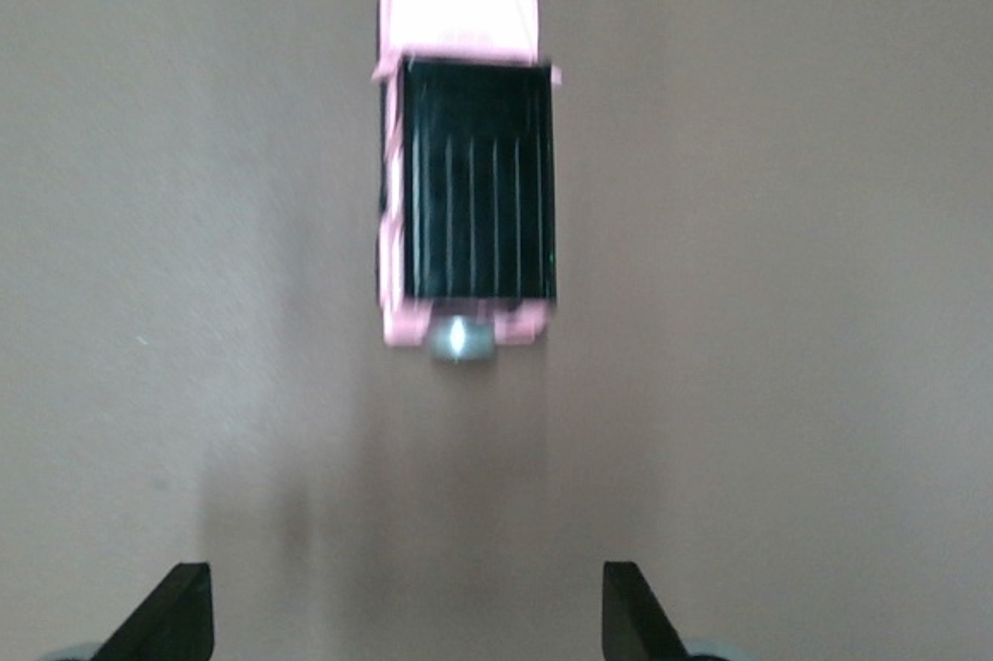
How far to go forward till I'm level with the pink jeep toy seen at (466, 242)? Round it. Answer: Approximately 2 cm
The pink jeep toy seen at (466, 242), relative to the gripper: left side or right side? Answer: Right
